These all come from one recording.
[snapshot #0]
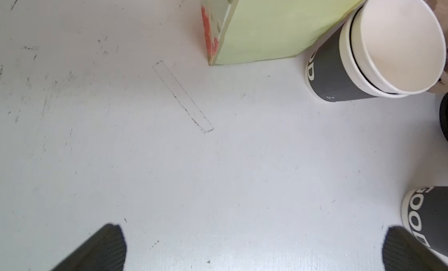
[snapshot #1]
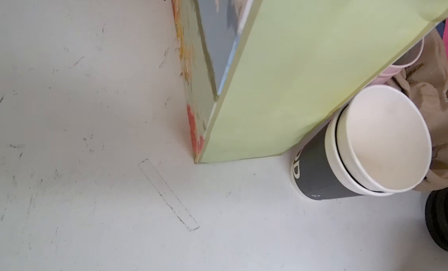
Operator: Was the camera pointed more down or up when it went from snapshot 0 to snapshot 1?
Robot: up
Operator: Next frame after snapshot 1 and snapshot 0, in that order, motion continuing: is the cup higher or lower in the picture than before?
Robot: higher
